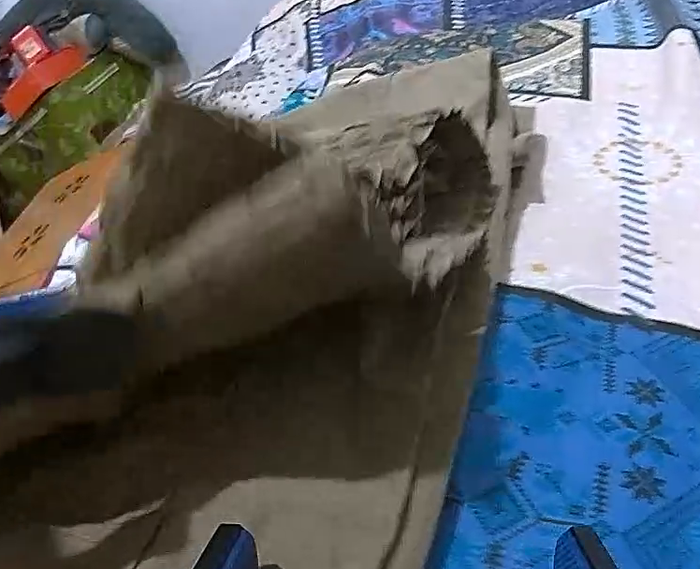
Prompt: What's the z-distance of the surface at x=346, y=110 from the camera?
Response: about 0.315m

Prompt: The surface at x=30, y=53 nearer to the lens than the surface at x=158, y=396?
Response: no

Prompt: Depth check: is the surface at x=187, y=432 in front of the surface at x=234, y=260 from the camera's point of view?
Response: no

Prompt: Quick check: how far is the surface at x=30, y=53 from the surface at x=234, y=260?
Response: about 1.775m

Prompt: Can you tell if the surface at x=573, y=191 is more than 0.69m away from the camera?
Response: no

